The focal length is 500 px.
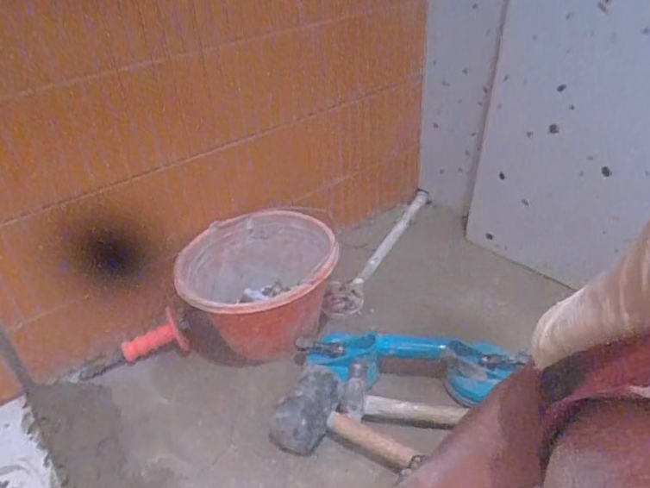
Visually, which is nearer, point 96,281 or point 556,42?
point 556,42

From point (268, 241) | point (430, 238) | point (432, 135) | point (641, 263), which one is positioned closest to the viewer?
point (641, 263)

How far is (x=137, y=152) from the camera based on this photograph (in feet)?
2.499

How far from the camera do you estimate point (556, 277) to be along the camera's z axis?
0.931m

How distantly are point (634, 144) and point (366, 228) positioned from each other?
0.504m

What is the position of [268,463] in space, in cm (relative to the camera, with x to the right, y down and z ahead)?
(-7.3, 28.3, 64.2)

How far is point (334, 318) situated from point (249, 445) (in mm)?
269

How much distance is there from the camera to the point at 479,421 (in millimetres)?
430

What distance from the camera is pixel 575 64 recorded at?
759mm

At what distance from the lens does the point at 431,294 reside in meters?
0.895

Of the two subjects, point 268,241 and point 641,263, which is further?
point 268,241

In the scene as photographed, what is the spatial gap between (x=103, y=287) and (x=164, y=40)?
39.7 centimetres

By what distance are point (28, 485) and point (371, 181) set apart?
31.60 inches

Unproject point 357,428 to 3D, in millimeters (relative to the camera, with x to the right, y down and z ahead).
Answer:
(41, 235, 632)

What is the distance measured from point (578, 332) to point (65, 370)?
753 mm

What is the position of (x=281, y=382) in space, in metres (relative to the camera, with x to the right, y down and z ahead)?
(-0.066, 0.210, 0.757)

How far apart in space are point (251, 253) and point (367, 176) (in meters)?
0.332

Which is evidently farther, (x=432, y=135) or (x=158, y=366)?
(x=432, y=135)

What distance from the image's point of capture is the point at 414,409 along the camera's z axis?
0.667 m

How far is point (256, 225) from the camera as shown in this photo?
875 millimetres

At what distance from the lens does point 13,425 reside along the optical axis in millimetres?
703

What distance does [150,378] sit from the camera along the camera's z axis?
2.564ft

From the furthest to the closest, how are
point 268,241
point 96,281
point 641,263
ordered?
point 268,241 > point 96,281 > point 641,263
